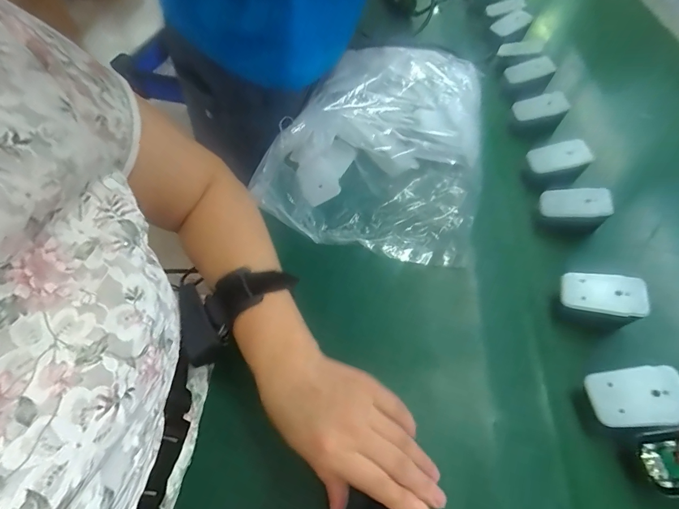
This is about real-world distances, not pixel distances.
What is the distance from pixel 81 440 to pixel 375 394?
180 millimetres

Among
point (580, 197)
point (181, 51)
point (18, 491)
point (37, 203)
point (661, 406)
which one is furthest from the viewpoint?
point (181, 51)

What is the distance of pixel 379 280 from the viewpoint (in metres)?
0.399

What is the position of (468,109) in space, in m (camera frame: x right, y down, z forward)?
(0.162, -0.182, 0.463)

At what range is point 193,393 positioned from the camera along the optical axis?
0.314m

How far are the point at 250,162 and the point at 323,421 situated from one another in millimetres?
398

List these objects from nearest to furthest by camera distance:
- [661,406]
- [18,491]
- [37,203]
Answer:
[18,491], [37,203], [661,406]

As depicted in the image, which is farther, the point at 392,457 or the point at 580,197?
the point at 580,197

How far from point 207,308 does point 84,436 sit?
156 millimetres

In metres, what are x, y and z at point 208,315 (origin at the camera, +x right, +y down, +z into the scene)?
(-0.110, 0.051, 0.311)

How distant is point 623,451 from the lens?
0.294m

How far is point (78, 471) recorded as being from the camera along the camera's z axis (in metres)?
0.154

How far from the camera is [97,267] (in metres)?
0.189

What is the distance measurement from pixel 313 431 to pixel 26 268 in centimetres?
18.7

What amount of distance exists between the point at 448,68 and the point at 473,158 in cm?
13.8

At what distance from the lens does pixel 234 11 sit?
1.316ft

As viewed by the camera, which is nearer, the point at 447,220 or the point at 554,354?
the point at 554,354

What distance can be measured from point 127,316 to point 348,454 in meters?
0.161

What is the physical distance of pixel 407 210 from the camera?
0.438 m

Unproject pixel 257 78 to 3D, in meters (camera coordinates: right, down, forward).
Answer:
(-0.105, -0.225, 0.471)

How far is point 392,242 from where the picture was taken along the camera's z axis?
415mm

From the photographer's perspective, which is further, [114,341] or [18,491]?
[114,341]

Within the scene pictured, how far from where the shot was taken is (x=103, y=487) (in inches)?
6.78
